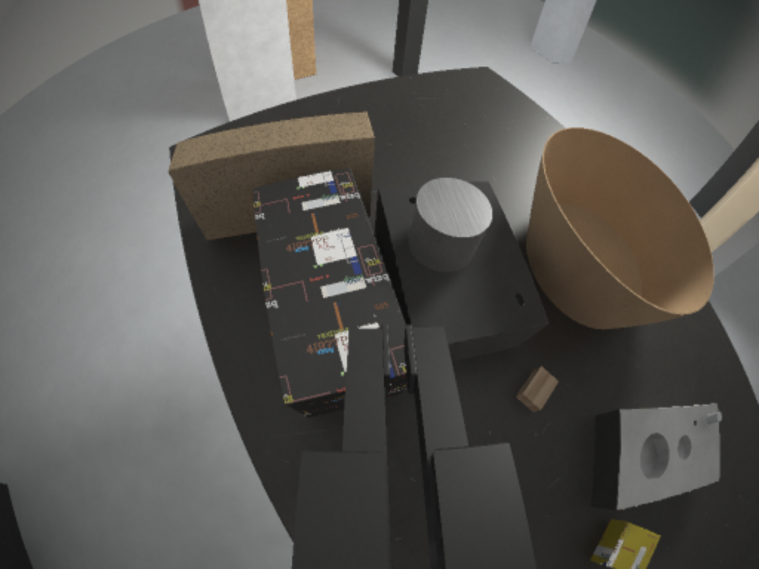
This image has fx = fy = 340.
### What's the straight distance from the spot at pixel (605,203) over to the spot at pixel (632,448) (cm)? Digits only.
26

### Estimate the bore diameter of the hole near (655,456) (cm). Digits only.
4

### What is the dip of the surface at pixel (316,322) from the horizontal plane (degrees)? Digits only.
0

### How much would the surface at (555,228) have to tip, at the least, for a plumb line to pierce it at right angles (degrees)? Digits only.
77

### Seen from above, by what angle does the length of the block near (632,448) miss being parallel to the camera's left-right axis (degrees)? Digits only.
8

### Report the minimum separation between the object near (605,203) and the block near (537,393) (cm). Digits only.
6

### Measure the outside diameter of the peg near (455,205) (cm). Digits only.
5

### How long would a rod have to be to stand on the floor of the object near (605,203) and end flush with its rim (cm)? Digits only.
9

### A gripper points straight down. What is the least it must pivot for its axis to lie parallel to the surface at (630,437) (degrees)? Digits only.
90

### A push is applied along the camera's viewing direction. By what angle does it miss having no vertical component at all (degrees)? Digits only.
62

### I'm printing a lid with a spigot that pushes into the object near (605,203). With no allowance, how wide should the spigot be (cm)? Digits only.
19

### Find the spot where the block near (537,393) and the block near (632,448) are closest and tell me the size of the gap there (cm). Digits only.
5

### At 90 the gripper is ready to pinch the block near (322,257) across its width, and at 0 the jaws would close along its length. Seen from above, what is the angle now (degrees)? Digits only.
74

